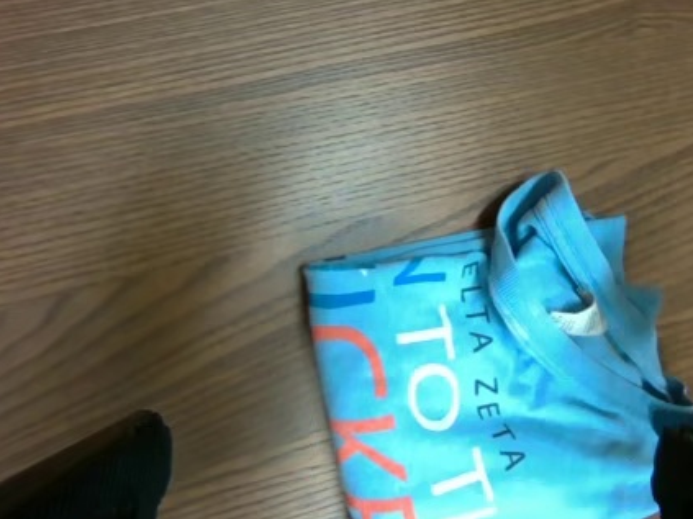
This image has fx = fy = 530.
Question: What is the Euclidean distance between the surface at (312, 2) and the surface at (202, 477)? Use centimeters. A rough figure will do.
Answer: 28

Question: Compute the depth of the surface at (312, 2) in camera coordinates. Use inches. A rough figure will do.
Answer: 12

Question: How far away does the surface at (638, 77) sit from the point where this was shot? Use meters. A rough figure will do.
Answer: 0.34

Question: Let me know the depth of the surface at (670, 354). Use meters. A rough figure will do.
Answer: 0.36

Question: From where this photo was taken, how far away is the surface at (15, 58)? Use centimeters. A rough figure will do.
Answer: 30

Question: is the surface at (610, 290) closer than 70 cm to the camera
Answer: yep

